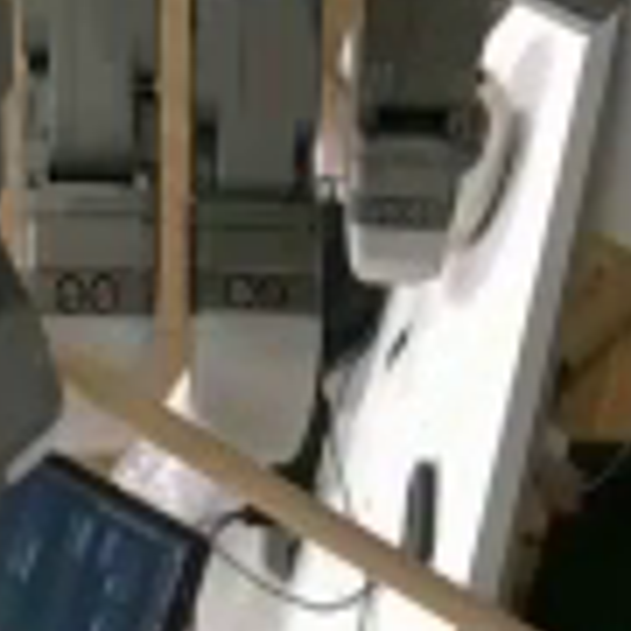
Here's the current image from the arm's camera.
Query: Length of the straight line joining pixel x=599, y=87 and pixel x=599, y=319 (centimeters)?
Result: I get 149.2 centimeters.
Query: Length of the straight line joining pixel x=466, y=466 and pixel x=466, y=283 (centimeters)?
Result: I get 13.8 centimeters.
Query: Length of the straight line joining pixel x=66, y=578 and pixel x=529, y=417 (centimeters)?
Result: I get 44.8 centimeters.
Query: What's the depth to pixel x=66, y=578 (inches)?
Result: About 32.7 inches from the camera.
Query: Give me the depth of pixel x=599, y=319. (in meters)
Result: It's about 2.062 meters away.
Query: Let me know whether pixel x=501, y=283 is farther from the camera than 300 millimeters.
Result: Yep
